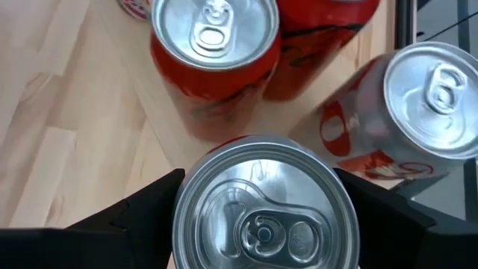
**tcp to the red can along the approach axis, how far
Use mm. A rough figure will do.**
16

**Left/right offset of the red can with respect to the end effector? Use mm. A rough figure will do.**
20 left

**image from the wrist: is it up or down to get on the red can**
up

